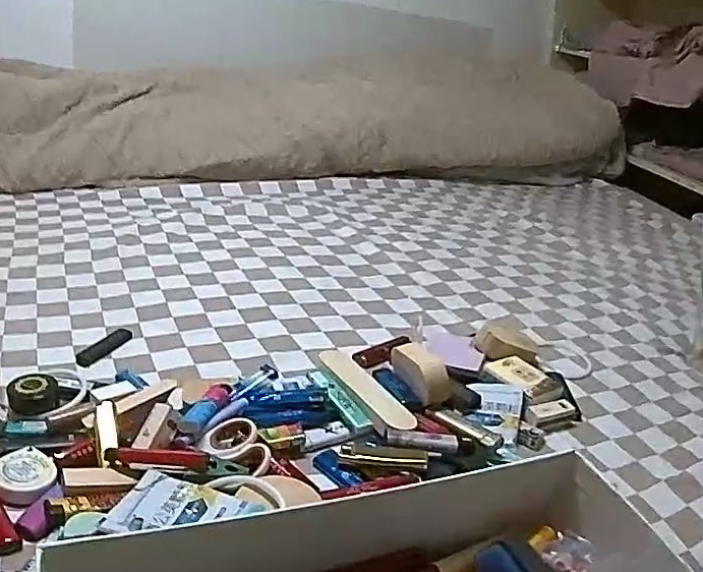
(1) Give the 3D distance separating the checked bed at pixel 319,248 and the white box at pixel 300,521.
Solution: Around 708 mm.
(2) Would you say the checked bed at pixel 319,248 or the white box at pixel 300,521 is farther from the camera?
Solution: The checked bed.
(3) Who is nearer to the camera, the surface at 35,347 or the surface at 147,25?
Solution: The surface at 35,347.
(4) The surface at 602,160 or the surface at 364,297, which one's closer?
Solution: The surface at 364,297.
